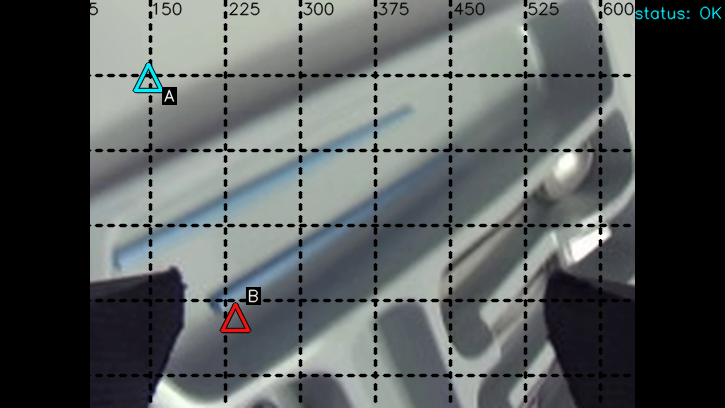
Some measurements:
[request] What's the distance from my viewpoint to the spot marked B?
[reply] ~240 mm.
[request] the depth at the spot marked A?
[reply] ~219 mm.
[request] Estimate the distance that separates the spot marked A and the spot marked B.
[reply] ~102 mm.
